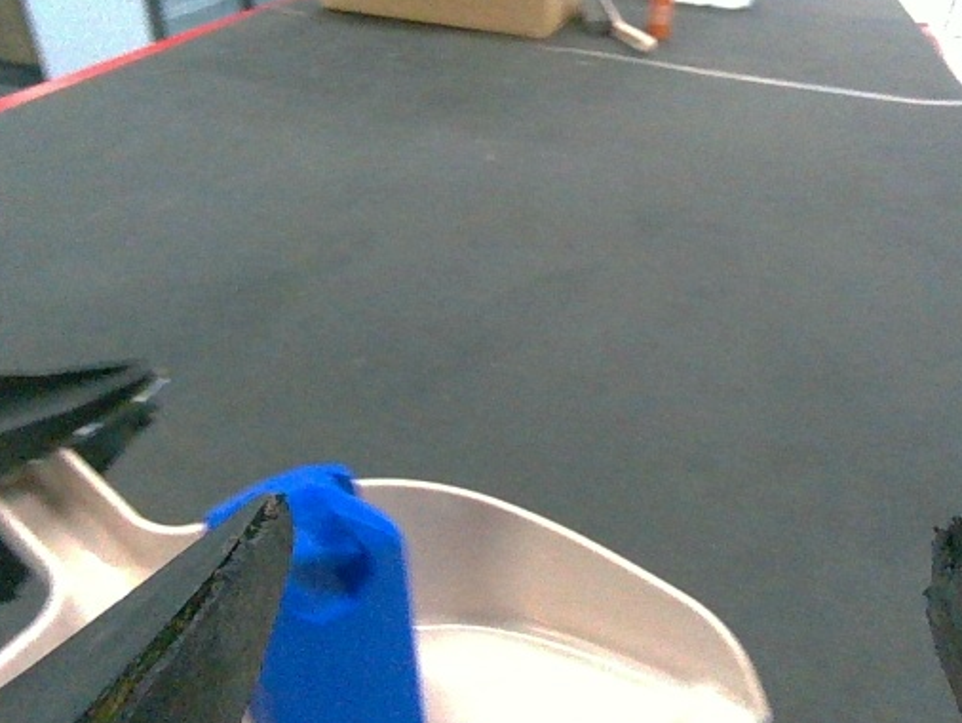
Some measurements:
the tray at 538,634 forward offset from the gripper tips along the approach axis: 9.7 cm
